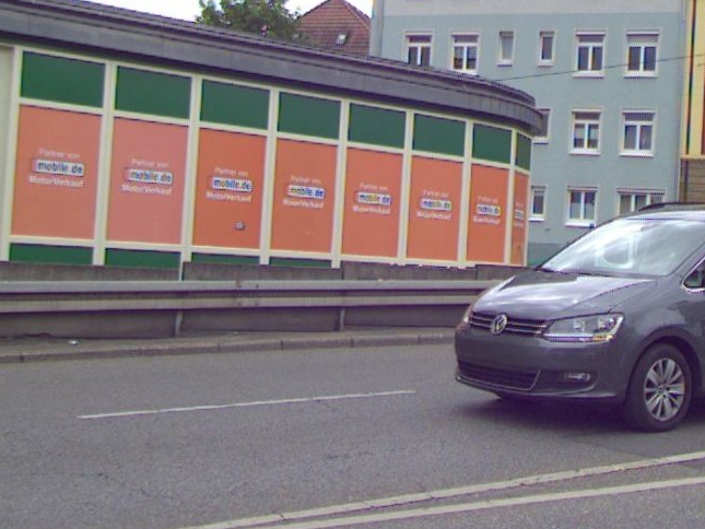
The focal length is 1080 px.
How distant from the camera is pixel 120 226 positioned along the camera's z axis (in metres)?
13.8

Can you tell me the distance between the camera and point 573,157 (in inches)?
1794

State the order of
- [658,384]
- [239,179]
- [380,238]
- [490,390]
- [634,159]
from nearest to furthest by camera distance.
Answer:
[658,384]
[490,390]
[239,179]
[380,238]
[634,159]

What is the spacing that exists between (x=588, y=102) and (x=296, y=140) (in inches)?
1288

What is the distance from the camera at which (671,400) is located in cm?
832

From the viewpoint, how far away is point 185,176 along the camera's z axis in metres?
14.2

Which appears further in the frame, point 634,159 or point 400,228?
point 634,159

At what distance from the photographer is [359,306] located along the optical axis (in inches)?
534

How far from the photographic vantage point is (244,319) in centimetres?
1263

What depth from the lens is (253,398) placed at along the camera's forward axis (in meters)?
8.44

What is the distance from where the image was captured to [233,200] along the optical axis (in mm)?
14602

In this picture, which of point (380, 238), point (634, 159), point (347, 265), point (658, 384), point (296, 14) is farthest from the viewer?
point (296, 14)

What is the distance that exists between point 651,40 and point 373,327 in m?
35.2

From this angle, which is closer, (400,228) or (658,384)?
(658,384)

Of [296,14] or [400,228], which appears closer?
[400,228]

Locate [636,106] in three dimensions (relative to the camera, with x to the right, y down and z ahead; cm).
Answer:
(1215, -646, 4518)

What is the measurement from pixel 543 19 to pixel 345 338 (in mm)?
36261

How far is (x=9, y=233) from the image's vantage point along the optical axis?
12969mm

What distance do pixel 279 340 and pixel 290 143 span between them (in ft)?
12.4

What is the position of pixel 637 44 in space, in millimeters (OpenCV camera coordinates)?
(12136, -9006, 44855)

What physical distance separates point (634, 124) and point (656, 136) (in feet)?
3.73

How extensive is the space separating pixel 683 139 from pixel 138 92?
3453 centimetres

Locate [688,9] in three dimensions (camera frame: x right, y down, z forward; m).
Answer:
(14.06, -10.25, 44.00)
